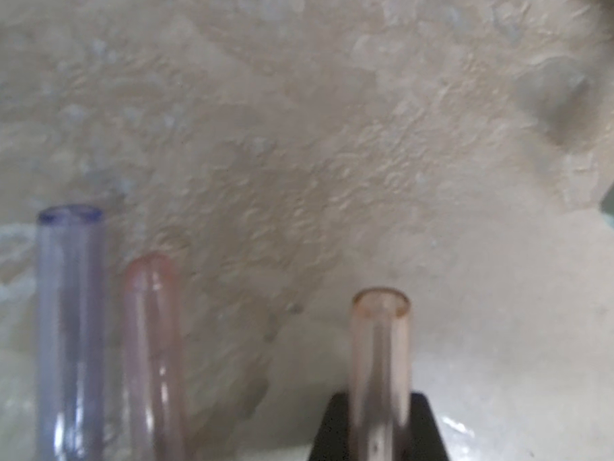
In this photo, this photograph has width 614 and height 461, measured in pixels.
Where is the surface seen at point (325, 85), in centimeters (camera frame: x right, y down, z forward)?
(0.4, -2.6, 8.5)

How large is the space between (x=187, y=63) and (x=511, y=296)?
7.9 centimetres

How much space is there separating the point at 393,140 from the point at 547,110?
34 millimetres

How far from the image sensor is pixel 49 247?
3.33 inches

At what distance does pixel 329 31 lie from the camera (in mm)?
83

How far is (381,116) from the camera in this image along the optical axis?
86mm

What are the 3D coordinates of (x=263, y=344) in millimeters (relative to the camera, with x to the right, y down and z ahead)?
(-7, 20, 94)

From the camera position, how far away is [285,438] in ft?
0.32

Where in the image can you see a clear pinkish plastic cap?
[381, 337]

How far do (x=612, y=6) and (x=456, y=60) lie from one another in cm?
3.8

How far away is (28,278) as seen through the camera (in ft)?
0.30

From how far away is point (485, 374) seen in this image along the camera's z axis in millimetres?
98

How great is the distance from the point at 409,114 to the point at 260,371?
0.182ft

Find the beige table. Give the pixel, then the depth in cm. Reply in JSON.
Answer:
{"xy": [250, 13], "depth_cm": 8.2}

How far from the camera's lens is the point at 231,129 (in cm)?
8.7

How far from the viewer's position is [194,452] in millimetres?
99
